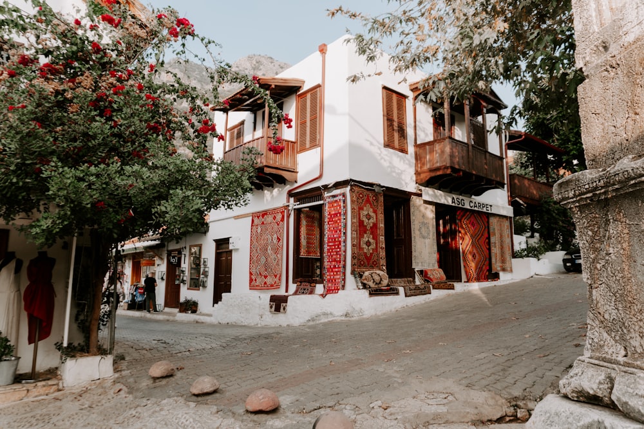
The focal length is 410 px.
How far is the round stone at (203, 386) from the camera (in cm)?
456.2
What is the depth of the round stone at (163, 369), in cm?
540.2
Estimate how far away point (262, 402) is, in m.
3.889
